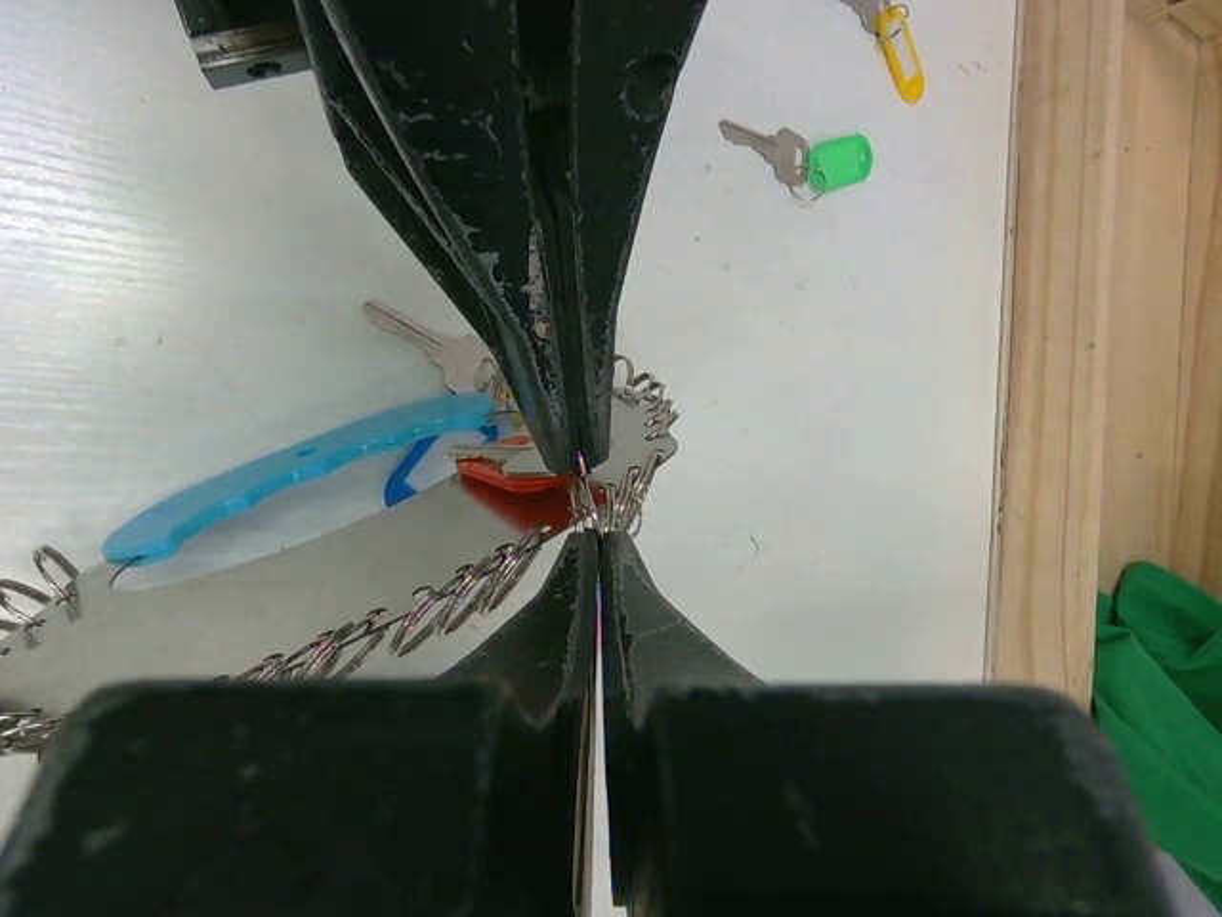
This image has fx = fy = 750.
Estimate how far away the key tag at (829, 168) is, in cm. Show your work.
Physical size ≈ 2.2 cm
Opposite edges: (819, 143), (838, 187)
Size in pixels = sqrt((838 - 819)^2 + (187 - 143)^2) = 48 px
Depth = focal length * physical size / size in pixels = 750 * 2.2 / 48 = 34.4 cm
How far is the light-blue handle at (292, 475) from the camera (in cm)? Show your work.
Physical size ≈ 12.5 cm
Opposite edges: (103, 554), (486, 394)
Size in pixels = sqrt((486 - 103)^2 + (554 - 394)^2) = 415 px
Depth = focal length * physical size / size in pixels = 750 * 12.5 / 415 = 22.6 cm
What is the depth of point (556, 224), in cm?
11.1
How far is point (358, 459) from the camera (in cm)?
24.8
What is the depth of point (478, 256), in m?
0.107
